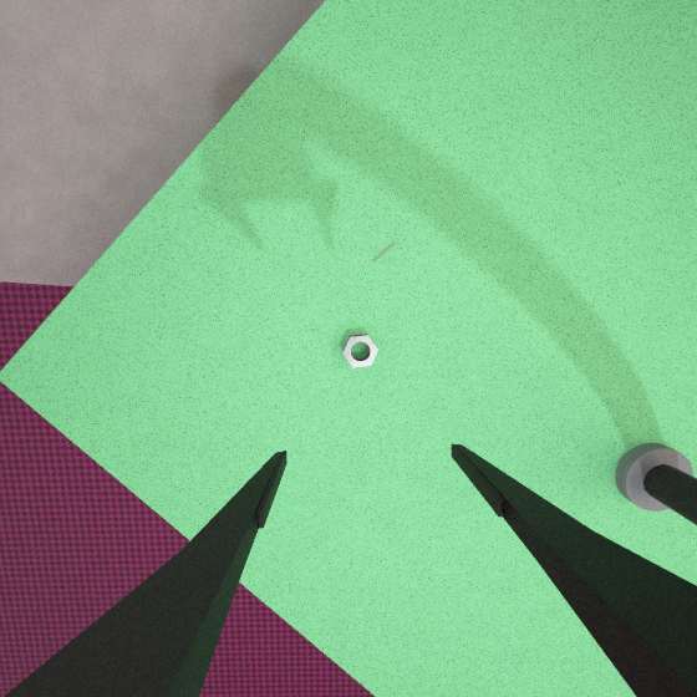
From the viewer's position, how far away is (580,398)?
1.402 ft

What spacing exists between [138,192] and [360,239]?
0.540m

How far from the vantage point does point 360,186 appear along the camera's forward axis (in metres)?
0.388

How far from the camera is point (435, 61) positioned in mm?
371

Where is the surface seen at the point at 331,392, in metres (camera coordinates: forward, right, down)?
(0.423, -0.022, 0.058)

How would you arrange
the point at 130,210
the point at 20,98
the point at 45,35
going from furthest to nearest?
1. the point at 130,210
2. the point at 20,98
3. the point at 45,35

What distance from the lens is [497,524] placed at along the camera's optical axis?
45.1 cm

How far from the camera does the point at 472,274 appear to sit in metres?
0.404

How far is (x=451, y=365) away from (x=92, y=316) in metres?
0.463

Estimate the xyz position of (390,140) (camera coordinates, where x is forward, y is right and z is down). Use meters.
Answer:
(0.382, 0.050, -0.248)

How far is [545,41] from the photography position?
1.210 feet

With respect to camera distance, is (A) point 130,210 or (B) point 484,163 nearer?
(B) point 484,163

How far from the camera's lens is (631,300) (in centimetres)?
41.0

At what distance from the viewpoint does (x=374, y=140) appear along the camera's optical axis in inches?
15.02

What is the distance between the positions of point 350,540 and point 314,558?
5.8cm

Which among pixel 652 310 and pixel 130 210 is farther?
pixel 130 210

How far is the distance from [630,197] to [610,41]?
176 millimetres
